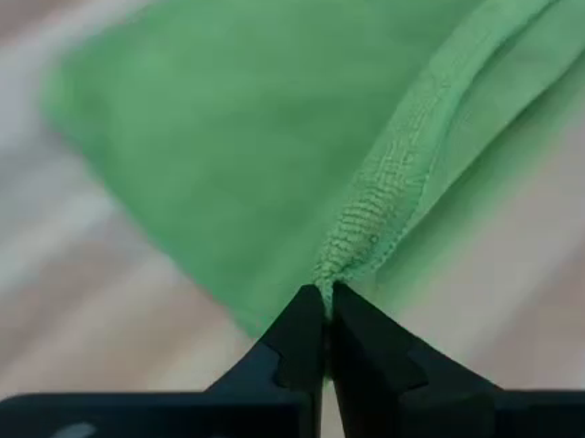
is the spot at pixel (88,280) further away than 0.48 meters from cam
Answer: No.
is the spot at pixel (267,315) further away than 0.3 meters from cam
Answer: No.
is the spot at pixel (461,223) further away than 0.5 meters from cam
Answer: No.
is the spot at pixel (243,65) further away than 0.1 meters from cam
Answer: Yes.
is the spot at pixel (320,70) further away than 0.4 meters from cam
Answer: No.
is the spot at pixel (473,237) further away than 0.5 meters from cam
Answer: No.
